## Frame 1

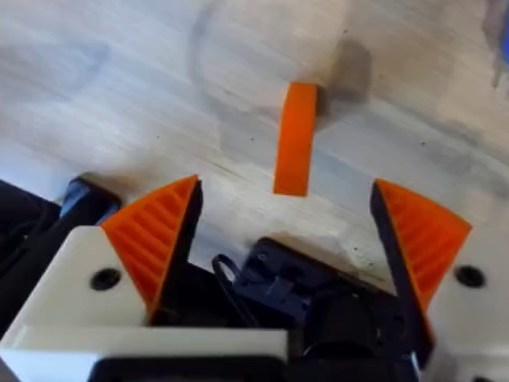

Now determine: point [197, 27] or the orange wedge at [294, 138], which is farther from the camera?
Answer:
Point [197, 27].
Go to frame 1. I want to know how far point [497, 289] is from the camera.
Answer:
13.9 cm.
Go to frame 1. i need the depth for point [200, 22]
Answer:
26.2 cm.
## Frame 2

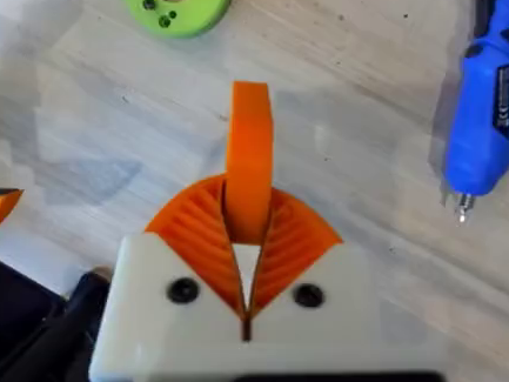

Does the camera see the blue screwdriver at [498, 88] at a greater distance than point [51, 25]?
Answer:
Nope.
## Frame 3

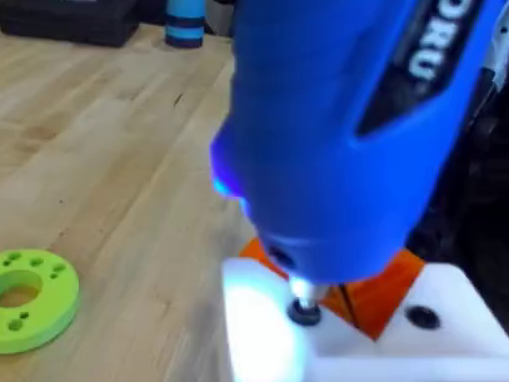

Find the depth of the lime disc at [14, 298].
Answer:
32.7 cm.
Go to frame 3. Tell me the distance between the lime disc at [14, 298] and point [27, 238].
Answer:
7.1 cm.
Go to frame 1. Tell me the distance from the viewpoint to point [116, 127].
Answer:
31.6 cm.
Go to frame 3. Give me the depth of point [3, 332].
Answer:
28.4 cm.
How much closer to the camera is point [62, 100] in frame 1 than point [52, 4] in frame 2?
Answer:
5.7 cm.
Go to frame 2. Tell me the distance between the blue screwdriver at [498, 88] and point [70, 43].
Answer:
34.6 cm.
